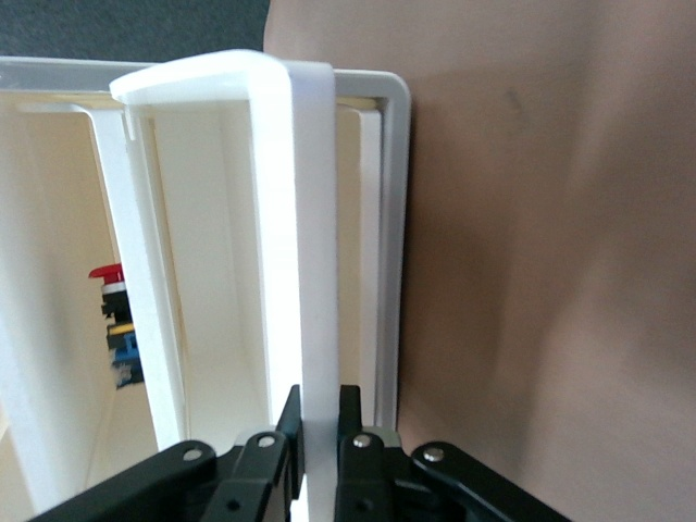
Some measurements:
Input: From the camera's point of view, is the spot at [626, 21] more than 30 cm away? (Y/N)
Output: N
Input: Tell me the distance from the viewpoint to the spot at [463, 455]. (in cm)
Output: About 11.1 cm from the camera.
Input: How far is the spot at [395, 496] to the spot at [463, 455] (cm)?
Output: 2.1 cm
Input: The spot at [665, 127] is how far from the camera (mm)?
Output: 119 mm or so.
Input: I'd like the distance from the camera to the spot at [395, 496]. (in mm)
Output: Roughly 107 mm from the viewpoint.
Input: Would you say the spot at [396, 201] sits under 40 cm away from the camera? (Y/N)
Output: Y
